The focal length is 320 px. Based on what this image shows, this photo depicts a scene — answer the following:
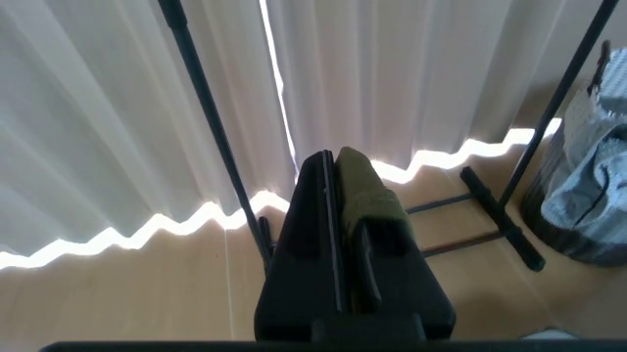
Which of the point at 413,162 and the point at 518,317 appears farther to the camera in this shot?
the point at 413,162

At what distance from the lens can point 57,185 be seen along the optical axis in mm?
856

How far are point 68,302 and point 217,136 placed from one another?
89.2 centimetres

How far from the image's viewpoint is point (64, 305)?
3.340 ft

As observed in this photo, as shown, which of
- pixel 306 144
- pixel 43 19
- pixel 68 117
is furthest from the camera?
pixel 306 144

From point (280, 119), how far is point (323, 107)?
122mm

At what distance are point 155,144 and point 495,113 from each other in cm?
103.5

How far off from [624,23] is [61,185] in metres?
1.609

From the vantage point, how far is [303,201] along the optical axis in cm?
11.9

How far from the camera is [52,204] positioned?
0.899 metres

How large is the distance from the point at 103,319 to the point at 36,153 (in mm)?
542

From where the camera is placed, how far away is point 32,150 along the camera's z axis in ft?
2.511

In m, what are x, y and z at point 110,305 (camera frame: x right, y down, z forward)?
(-0.631, 0.415, 1.001)

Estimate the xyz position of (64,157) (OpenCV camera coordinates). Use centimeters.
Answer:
(-62.1, -4.3, 80.1)

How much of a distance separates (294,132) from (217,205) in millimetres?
419

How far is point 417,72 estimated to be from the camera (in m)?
0.856

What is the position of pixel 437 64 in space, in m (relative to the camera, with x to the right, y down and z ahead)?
(0.344, -0.299, 0.852)

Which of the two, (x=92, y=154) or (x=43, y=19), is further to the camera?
(x=92, y=154)

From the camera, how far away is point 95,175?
34.11 inches

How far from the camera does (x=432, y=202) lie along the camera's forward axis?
1.091m

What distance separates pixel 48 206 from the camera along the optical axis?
901 mm

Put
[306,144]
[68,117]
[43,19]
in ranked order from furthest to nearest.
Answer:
[306,144] → [68,117] → [43,19]
